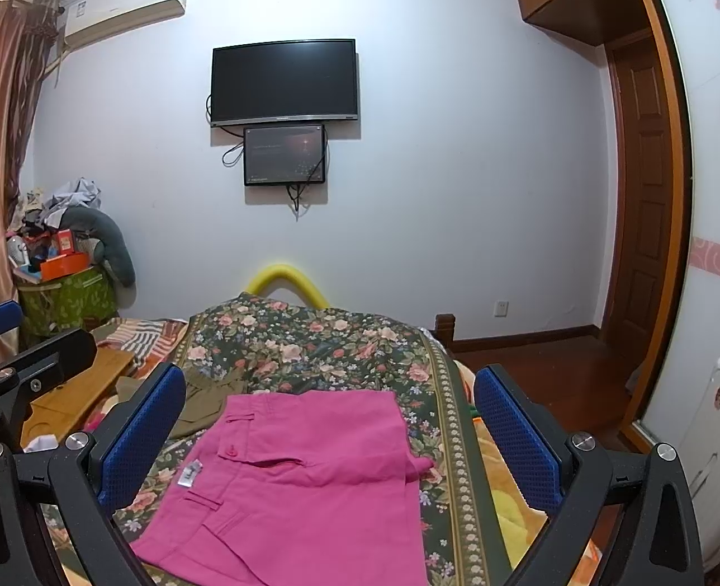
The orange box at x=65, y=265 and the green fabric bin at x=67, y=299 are 0.16 m apart.
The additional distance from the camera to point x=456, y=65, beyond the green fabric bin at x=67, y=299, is 0.30 m.
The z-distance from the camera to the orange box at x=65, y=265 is 1.20 m.
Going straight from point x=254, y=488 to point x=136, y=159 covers 1.82 m.
